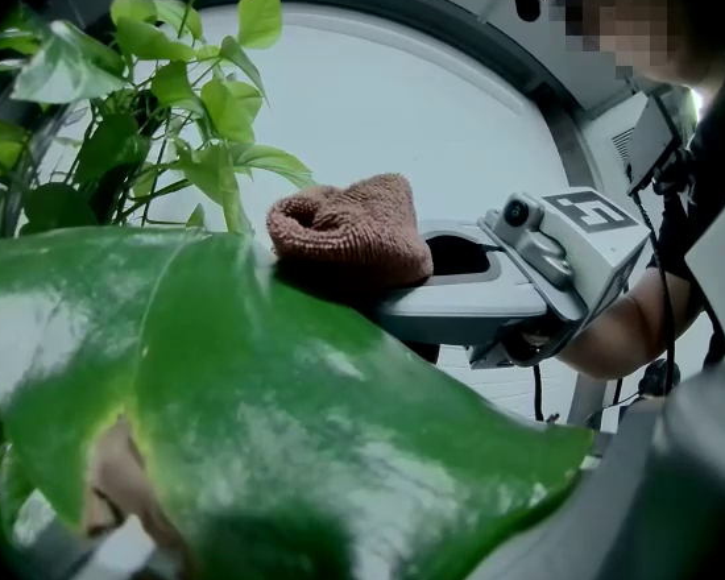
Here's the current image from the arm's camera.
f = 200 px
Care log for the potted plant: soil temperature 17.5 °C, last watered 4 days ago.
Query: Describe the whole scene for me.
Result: A large, shiny green leaf fills the front of the view, with lighter green leaves of a plant at the upper left. A grey and white hand-held device with a brown textured cloth at its end is held over the big leaf by a person on the right, whose face is blurred out. The wide-angle view is curved, and the background is mostly pale.
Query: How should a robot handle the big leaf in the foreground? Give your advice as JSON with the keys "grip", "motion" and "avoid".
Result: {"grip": "support the leaf gently from underneath", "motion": "slow, light strokes along the surface", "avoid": "pulling, folding or tearing it"}
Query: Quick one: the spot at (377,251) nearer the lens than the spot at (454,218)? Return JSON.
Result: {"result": true}
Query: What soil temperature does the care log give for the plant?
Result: The log gives a soil temperature of 17.5 °C.
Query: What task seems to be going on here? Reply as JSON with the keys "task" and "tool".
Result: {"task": "wiping or dusting the leaves of a plant", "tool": "a brown cloth on a hand-held gripper"}
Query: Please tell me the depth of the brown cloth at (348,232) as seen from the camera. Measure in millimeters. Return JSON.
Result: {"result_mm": 57}
